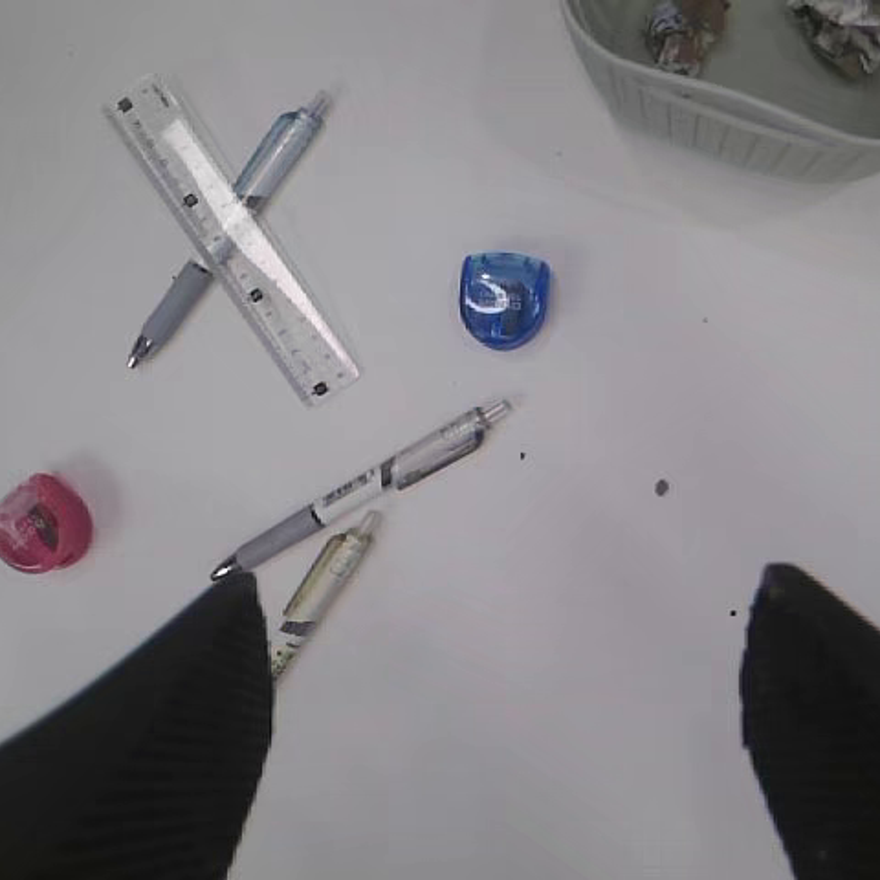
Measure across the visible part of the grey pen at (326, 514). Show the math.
Actual span ≈ 14.9 cm
Edges: (217, 578), (510, 408)
Span in the image = √((510 − 217)² + (578 − 408)²) = 339 px
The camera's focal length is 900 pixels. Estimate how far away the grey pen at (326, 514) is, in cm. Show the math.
Distance = focal length × actual span / span in the image = 900 × 14.9 / 339 = 39.6 cm
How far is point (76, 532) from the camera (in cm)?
40.0
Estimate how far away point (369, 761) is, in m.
0.388
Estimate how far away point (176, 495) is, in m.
0.406
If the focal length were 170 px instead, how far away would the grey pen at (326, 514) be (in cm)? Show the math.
Distance = focal length × actual span / span in the image = 170 × 14.9 / 339 = 7.5 cm
